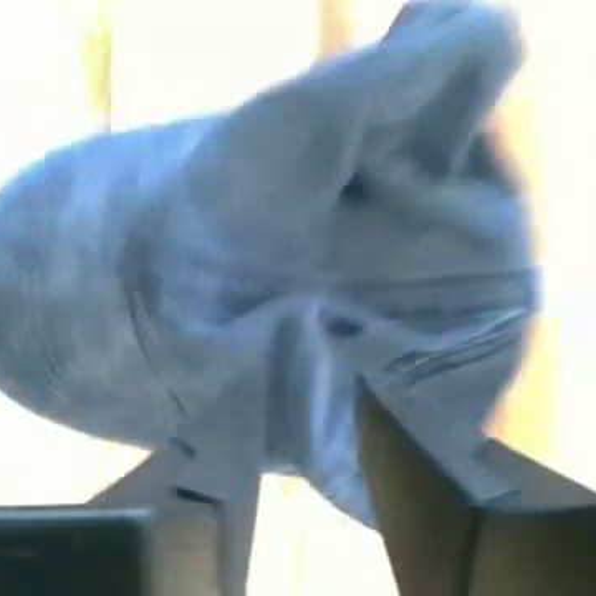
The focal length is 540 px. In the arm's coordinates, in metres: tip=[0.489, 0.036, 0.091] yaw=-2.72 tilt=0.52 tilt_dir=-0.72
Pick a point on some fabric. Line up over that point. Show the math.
Fabric: at (269, 247)
Where the gripper would land: (353, 376)
Gap right in the image ≈ -0.020 m
Gap up in the image ≈ 0.039 m
Image right, in the arm's axes = (cos(yaw), sin(yaw)) = (cos(-2.72), sin(-2.72)) = (-0.912, -0.409)
Image up, in the arm's axes = (-sin(yaw), cos(yaw)) = (0.409, -0.912)
Move = gap right × image right + gap up × image up = -0.020 × (-0.912, -0.409) + 0.039 × (0.409, -0.912) = (0.034, -0.027) m
New position = tip + move = (0.489, 0.036) + (0.034, -0.027) = (0.523, 0.009) m
Distance to move = √(0.034² + (-0.027)²) = 0.043 m
Lined up to begin with (within 0.02 m)? 0.043 ≥ 0.02, so no
